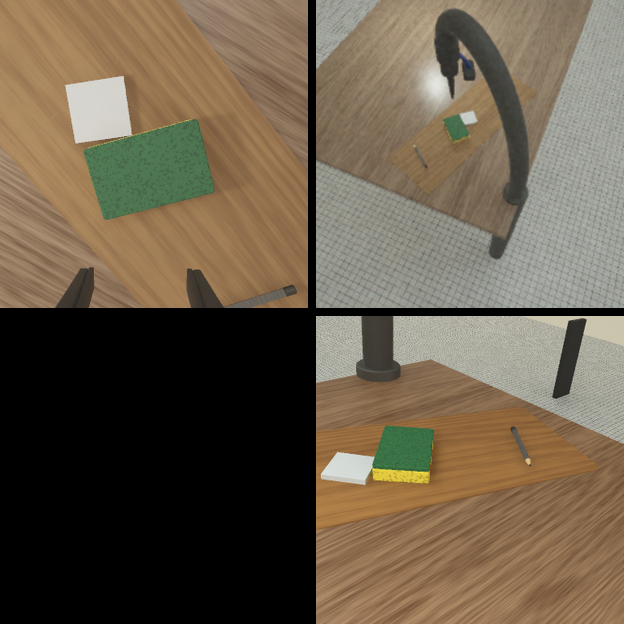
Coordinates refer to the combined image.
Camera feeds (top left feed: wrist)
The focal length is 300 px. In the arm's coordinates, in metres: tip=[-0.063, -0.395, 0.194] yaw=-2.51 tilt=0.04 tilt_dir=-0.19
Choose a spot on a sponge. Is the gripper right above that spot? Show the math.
Sponge: at (149, 169)
Where the gripper would land: (146, 177)
Offset right in the picture ≈ 0.003 m
Offset up in the picture ≈ 0.008 m
Picture right, in the arm's axes = (cos(yaw), sin(yaw)) = (cos(-2.51), sin(-2.51)) = (-0.807, -0.590)
Picture up, in the arm's axes = (-sin(yaw), cos(yaw)) = (0.590, -0.807)
Move = offset right × picture right + offset up × picture up = 0.003 × (-0.807, -0.590) + 0.008 × (0.590, -0.807) = (0.002, -0.008) m
New position = tip + move = (-0.063, -0.395) + (0.002, -0.008) = (-0.061, -0.403) m
Length of the move = √(0.002² + (-0.008)²) = 0.008 m
Lined up (within 0.02 m)? 0.008 < 0.02, so yes
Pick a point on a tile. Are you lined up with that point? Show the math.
Tile: at (98, 109)
Where the gripper would land: (146, 177)
Offset right in the picture ≈ -0.047 m
Offset up in the picture ≈ 0.064 m
Picture right, in the arm's axes = (cos(yaw), sin(yaw)) = (cos(-2.51), sin(-2.51)) = (-0.807, -0.590)
Picture up, in the arm's axes = (-sin(yaw), cos(yaw)) = (0.590, -0.807)
Move = offset right × picture right + offset up × picture up = -0.047 × (-0.807, -0.590) + 0.064 × (0.590, -0.807) = (0.076, -0.024) m
New position = tip + move = (-0.063, -0.395) + (0.076, -0.024) = (0.013, -0.419) m
Length of the move = √(0.076² + (-0.024)²) = 0.080 m
Lined up (within 0.02 m)? 0.080 ≥ 0.02, so no
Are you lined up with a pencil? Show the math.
Pencil: at (260, 299)
Where the gripper would land: (146, 177)
Offset right in the picture ≈ 0.122 m
Offset up in the picture ≈ -0.134 m
Picture right, in the arm's axes = (cos(yaw), sin(yaw)) = (cos(-2.51), sin(-2.51)) = (-0.807, -0.590)
Picture up, in the arm's axes = (-sin(yaw), cos(yaw)) = (0.590, -0.807)
Move = offset right × picture right + offset up × picture up = 0.122 × (-0.807, -0.590) + (-0.134) × (0.590, -0.807) = (-0.178, 0.036) m
New position = tip + move = (-0.063, -0.395) + (-0.178, 0.036) = (-0.241, -0.359) m
Length of the move = √((-0.178)² + 0.036²) = 0.182 m
Lined up (within 0.02 m)? 0.182 ≥ 0.02, so no
